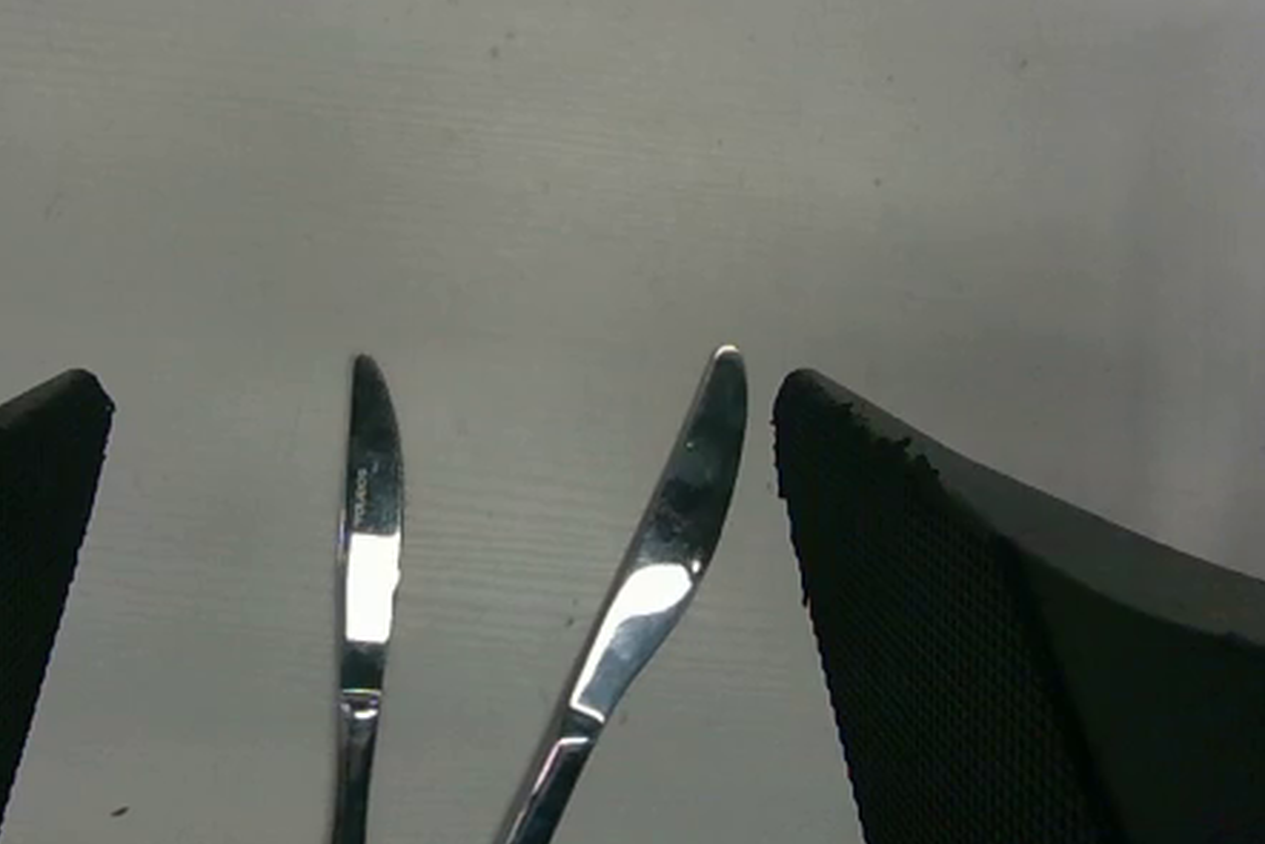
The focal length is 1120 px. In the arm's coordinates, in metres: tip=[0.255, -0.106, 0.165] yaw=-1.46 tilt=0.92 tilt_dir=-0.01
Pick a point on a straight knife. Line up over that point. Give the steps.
Straight knife: pixel (370, 573)
Spot straight below the gripper: (361, 394)
Gap right in the picture ≈ 0.003 m
Gap up in the picture ≈ -0.049 m
Picture right, in the arm's axes = (cos(yaw), sin(yaw)) = (cos(-1.46), sin(-1.46)) = (0.111, -0.994)
Picture up, in the arm's axes = (-sin(yaw), cos(yaw)) = (0.994, 0.111)
Move = gap right · picture right + gap up · picture up = 0.003 · (0.111, -0.994) + (-0.049) · (0.994, 0.111) = (-0.048, -0.008) m
Target = tip + move = (0.255, -0.106) + (-0.048, -0.008) = (0.207, -0.114) m
Length of the move = √((-0.048)² + (-0.008)²) = 0.049 m
Lined up before moving (within 0.02 m)? 0.049 ≥ 0.02, so no
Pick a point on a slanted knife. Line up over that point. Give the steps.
Slanted knife: pixel (656, 530)
Spot straight below the gripper: (361, 394)
Gap right in the picture ≈ 0.083 m
Gap up in the picture ≈ -0.039 m
Picture right, in the arm's axes = (cos(yaw), sin(yaw)) = (cos(-1.46), sin(-1.46)) = (0.111, -0.994)
Picture up, in the arm's axes = (-sin(yaw), cos(yaw)) = (0.994, 0.111)
Move = gap right · picture right + gap up · picture up = 0.083 · (0.111, -0.994) + (-0.039) · (0.994, 0.111) = (-0.030, -0.087) m
Target = tip + move = (0.255, -0.106) + (-0.030, -0.087) = (0.225, -0.193) m
Length of the move = √((-0.030)² + (-0.087)²) = 0.092 m
Lined up before moving (within 0.02 m)? 0.092 ≥ 0.02, so no
